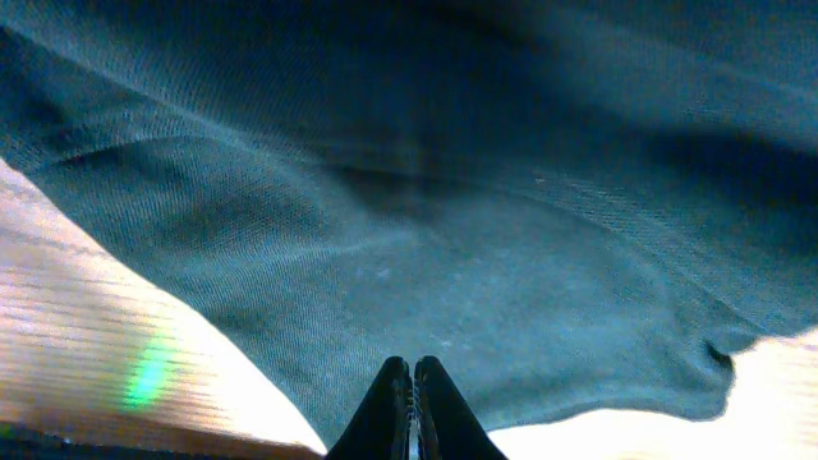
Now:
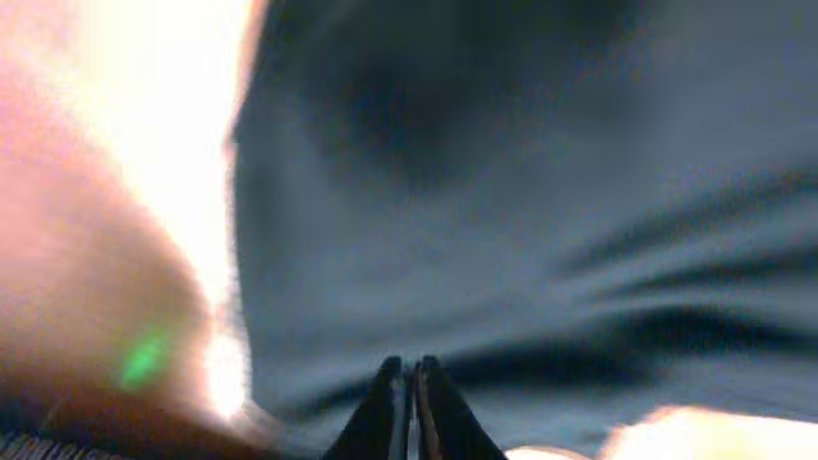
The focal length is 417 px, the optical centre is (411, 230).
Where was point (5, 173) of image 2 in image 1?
out of view
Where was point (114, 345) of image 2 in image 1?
[83, 385]
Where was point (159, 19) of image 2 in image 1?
out of view
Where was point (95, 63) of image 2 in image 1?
out of view
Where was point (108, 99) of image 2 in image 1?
out of view
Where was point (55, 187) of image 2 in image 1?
out of view
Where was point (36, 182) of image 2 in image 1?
out of view
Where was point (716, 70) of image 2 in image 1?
out of view
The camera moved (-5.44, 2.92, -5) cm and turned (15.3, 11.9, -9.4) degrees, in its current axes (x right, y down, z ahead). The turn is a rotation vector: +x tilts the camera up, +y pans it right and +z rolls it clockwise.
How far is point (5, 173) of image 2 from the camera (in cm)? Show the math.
Match in image 1: out of view, so can't triangulate
Depth ~ 14.0 cm
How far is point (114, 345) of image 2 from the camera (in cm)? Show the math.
Match in image 1: (83, 385)
Lens distortion: small
Corrected for the turn = (83, 385) rotated by (-15.3, -11.9, 9.4) degrees = (-206, 499)
Disparity in x = -206 - 114 = -320 px
Pixels from centre = -206 - 411 = -617 px
Depth = (focal length * move right - pixels from centre * move ahead) / disparity = (417 * (-5.44) - (-617) * (-5)) / (-320) = (-2268.48 - 3085) / (-320) = -5353.48 / (-320) = 16.7 cm
